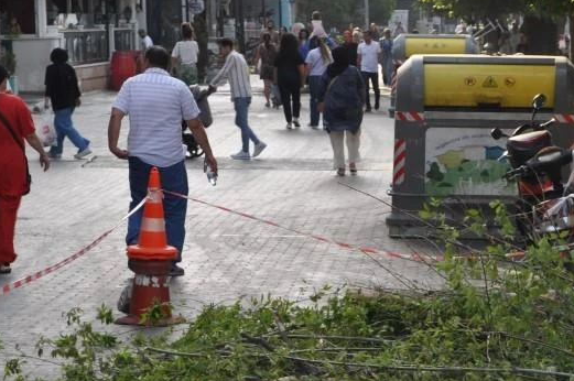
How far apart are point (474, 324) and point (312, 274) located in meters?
4.46

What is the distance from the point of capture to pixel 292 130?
34067 mm

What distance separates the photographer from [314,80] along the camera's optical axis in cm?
3324

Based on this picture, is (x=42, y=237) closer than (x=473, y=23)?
Yes

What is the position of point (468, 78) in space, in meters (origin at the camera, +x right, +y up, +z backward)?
(1.82, 1.12, -18.07)

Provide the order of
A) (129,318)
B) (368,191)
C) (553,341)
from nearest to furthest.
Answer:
(553,341) → (129,318) → (368,191)

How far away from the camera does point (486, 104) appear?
59.1ft

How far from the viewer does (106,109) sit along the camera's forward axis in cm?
4091

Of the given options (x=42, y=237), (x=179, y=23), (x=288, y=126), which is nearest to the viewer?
(x=42, y=237)

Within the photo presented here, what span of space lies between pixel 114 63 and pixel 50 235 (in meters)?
35.2

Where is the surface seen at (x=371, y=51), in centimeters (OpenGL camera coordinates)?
(191, 314, -4075)

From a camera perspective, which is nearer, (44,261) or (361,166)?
(44,261)

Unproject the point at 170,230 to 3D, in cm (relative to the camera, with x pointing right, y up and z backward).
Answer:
(-90, -31, -1400)

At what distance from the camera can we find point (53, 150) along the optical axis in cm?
2717

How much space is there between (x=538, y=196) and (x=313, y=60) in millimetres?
19832

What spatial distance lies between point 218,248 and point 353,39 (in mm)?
20137

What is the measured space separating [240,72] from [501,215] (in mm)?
17785

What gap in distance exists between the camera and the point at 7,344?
11149 mm

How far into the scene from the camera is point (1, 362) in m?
10.5

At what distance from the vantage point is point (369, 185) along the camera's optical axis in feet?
74.1

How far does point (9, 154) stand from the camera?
14.3 metres

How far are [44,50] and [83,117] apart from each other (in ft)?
35.7

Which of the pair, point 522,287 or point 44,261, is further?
point 44,261
